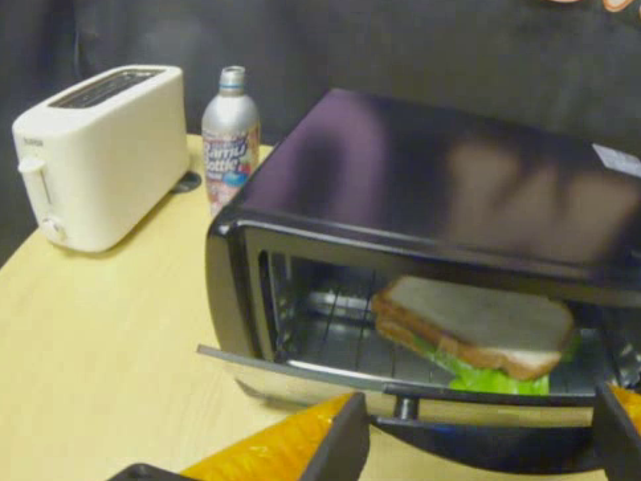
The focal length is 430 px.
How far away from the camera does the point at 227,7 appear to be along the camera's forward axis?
0.593 meters

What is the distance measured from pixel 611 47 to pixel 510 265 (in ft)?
1.723

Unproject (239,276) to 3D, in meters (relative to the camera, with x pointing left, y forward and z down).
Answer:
(0.039, 0.199, 0.018)

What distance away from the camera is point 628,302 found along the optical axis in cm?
16.2

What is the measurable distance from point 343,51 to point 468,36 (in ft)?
0.602

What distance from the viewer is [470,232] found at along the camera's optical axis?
0.185 metres

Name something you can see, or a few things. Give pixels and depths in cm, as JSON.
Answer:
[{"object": "sandwich", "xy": [477, 330], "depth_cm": 23.8}]

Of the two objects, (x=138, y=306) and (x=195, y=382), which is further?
(x=138, y=306)

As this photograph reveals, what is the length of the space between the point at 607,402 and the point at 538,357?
4.26 inches

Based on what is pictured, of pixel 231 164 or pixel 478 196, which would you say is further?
pixel 231 164

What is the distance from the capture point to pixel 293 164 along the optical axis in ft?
0.754

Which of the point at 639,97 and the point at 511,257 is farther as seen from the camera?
the point at 639,97

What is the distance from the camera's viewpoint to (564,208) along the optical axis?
211mm

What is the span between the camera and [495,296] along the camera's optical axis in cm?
25.8

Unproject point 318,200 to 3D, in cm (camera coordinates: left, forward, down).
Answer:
(0.1, 20.0, -2.1)

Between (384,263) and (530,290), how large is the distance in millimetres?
64

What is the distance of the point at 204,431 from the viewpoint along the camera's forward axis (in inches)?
11.09

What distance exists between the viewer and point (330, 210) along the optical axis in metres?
0.194
